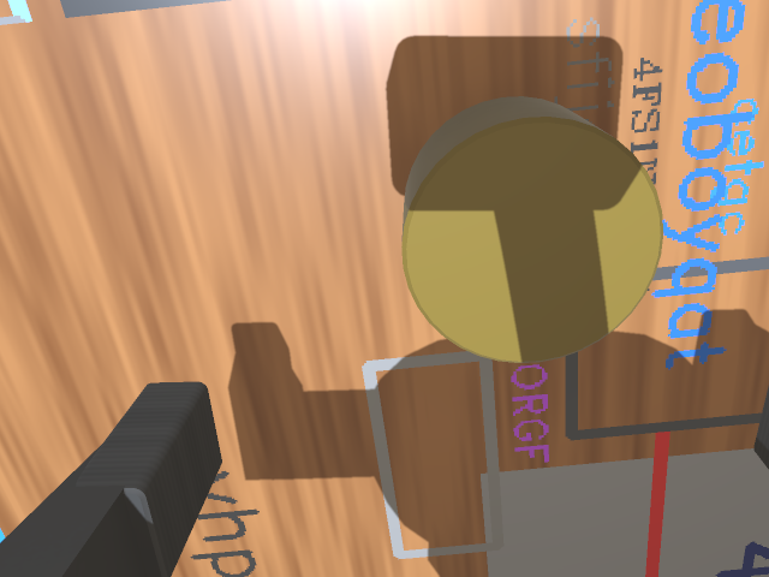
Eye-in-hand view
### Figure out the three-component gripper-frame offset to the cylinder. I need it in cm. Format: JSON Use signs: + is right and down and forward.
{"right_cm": 1, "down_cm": -3, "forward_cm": 1}

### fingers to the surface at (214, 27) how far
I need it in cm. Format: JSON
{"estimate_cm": 9}

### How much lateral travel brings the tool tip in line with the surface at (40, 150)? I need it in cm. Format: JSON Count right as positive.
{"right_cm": -9}

